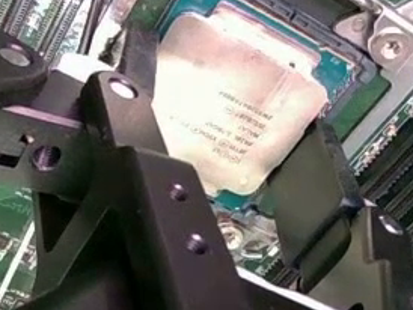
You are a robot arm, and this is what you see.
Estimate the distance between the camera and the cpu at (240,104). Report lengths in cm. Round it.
15 cm.

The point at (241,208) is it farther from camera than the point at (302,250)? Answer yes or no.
Yes.

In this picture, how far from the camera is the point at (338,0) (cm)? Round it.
14 cm.

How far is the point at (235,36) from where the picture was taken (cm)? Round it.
14 cm.

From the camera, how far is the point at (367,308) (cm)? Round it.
10 cm.

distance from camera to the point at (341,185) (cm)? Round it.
13 cm.

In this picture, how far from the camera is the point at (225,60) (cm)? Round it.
14 cm.

